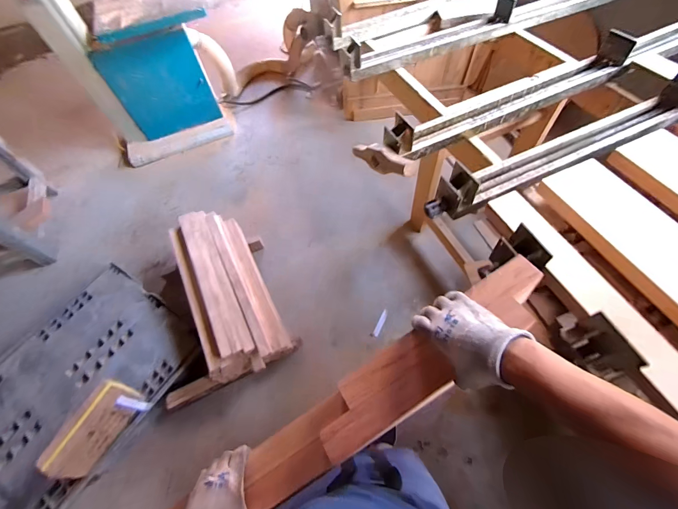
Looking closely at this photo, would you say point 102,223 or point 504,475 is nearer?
point 504,475

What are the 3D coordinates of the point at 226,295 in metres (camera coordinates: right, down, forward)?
(-0.484, 0.176, 1.301)

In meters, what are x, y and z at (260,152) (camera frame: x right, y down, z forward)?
(-0.558, -0.724, 2.136)

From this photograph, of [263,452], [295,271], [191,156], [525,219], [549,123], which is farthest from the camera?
[191,156]

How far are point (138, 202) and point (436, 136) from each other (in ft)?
6.315

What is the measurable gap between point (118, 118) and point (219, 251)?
1.439 metres

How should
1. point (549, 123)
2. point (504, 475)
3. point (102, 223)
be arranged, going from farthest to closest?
point (102, 223) > point (549, 123) > point (504, 475)

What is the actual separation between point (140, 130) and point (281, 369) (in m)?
1.892

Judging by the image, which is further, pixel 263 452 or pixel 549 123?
pixel 549 123

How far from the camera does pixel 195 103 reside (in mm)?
2105

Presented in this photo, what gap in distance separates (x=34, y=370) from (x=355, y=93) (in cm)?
231.3

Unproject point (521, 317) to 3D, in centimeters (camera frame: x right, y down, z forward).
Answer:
(27.6, 9.6, 45.6)

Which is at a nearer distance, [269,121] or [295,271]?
[295,271]

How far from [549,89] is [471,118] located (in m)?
0.281

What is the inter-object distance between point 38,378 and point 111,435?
0.533m

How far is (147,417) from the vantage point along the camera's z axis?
133.0 cm

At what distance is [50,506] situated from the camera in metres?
1.143

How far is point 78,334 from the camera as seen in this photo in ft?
4.865

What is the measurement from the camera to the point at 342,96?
2.058 m

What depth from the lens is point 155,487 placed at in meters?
1.351

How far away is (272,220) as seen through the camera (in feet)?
6.149

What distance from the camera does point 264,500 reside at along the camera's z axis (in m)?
0.489

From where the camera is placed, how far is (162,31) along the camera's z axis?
5.750ft
